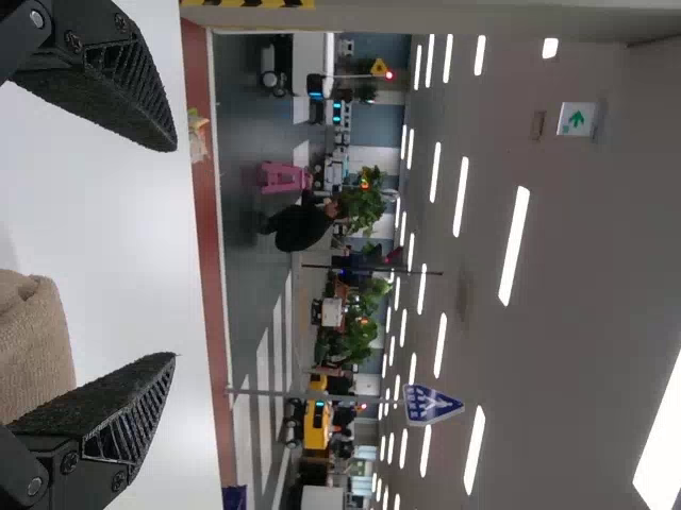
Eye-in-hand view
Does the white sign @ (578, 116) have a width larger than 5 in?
Yes
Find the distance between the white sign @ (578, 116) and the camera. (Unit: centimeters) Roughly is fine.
287 cm
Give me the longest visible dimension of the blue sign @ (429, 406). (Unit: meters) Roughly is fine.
0.49 m
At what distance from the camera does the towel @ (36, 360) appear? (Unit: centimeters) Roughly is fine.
24 cm
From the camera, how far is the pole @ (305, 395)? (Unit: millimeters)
3605 mm
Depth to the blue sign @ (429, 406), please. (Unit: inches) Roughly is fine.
137 in
